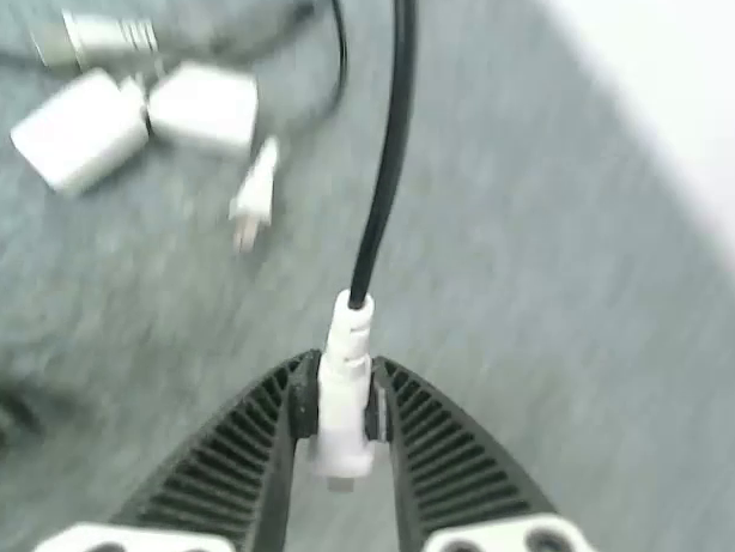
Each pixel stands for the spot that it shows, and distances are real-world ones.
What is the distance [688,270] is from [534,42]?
190mm

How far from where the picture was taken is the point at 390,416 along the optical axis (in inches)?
4.28

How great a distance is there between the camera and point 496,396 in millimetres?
293

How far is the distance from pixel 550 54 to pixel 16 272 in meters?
0.35

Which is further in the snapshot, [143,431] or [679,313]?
[679,313]

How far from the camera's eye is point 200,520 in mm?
78

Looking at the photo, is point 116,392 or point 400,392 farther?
point 116,392

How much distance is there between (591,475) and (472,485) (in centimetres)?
25.4

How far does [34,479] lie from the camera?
0.723 feet

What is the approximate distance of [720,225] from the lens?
38.0cm

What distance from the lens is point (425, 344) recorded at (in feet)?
0.94

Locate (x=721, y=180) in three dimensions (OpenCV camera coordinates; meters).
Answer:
(0.242, -0.066, 0.364)

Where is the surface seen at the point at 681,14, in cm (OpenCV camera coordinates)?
(19.4, -16.1, 32.8)

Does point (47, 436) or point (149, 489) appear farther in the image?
point (47, 436)

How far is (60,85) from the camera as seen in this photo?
0.26m

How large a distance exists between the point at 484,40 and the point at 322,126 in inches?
5.58

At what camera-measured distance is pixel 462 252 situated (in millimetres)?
309
